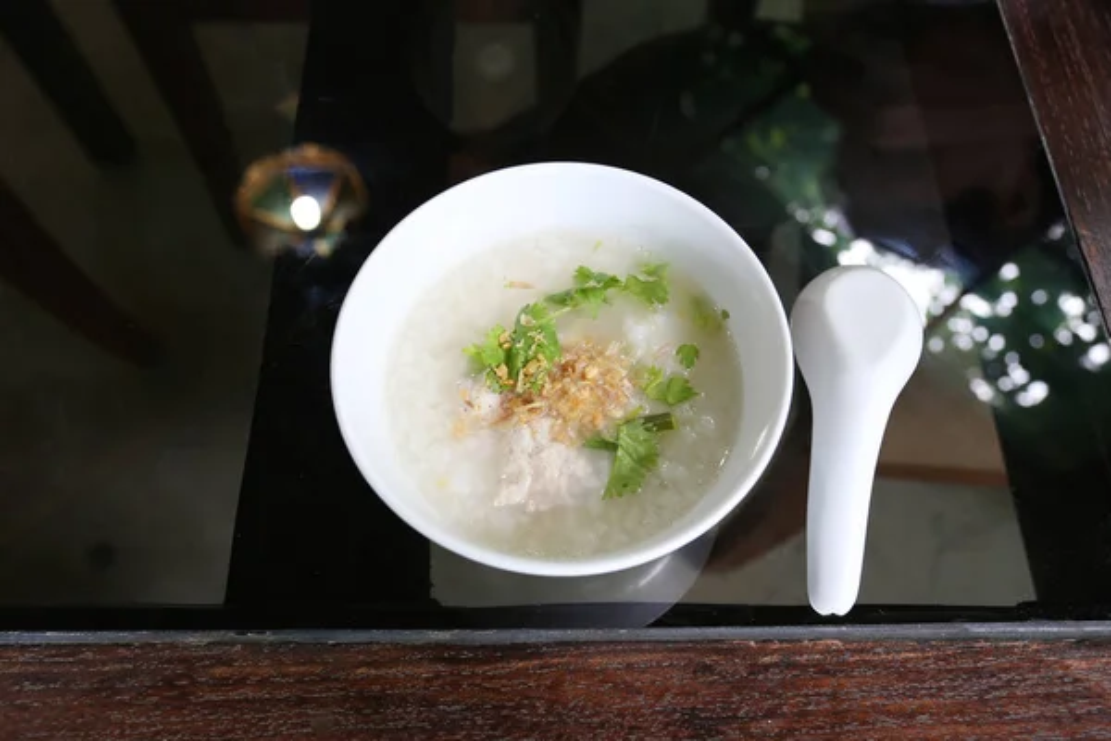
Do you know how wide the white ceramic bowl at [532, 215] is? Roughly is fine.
17 cm.
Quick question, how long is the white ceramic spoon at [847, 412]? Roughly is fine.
13 cm.
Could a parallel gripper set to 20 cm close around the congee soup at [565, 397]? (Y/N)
Y.
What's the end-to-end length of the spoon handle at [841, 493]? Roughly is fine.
9 cm.
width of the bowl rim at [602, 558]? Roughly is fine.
15 cm.
